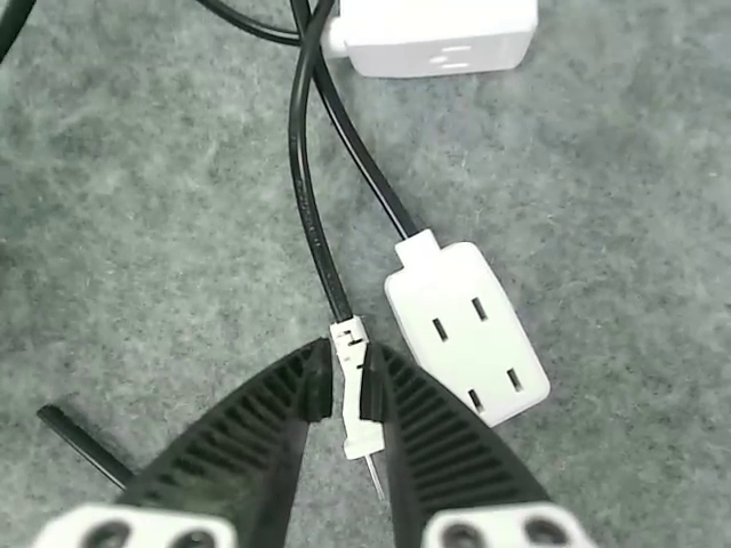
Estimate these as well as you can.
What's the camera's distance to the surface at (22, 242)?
about 156 mm
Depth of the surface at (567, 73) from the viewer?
about 162 mm
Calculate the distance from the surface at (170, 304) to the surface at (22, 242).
about 48 mm
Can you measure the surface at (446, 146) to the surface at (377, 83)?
about 29 mm
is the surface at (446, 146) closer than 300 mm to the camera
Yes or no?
yes
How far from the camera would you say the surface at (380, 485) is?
about 159 mm
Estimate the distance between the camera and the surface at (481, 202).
about 161 mm
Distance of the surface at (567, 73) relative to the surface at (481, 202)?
about 48 mm
